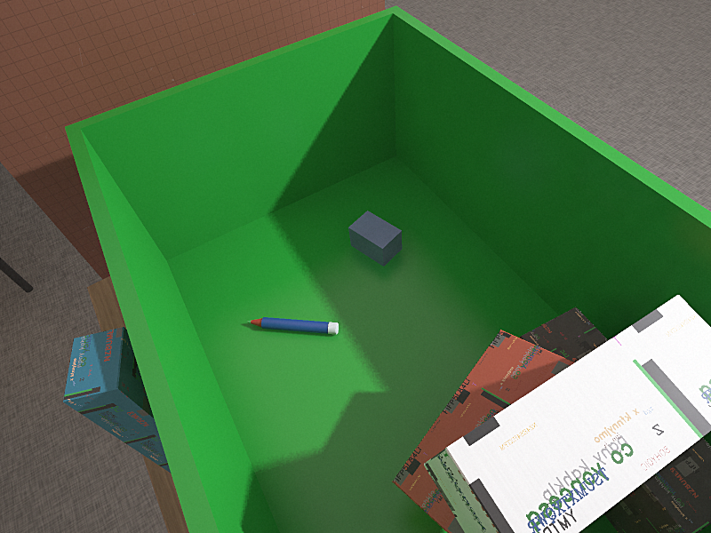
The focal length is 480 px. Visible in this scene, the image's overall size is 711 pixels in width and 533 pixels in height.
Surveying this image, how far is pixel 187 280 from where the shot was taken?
628 mm

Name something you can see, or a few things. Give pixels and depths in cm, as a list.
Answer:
- block (375, 238): 59.6 cm
- marker (296, 325): 55.6 cm

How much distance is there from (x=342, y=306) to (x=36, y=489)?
1.265 metres

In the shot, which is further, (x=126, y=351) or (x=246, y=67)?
(x=246, y=67)

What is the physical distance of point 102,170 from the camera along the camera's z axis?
48.8 cm

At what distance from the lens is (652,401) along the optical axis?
0.818ft

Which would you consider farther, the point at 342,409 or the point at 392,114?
the point at 392,114

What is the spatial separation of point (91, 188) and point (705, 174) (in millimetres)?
2106

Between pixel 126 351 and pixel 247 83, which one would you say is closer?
pixel 126 351

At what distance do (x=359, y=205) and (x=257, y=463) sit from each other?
1.203 ft

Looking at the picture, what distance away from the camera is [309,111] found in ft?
1.986

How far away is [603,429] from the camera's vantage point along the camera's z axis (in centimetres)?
24.3

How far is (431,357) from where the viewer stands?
53.1 cm

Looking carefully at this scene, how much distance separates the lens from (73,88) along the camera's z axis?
597 millimetres

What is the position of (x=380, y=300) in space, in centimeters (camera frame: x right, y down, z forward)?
(3.1, 4.2, 58.3)

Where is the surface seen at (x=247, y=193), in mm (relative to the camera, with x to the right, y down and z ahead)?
(-146, -99, 644)

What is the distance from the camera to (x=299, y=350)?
1.807 ft

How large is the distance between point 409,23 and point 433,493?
49.2cm
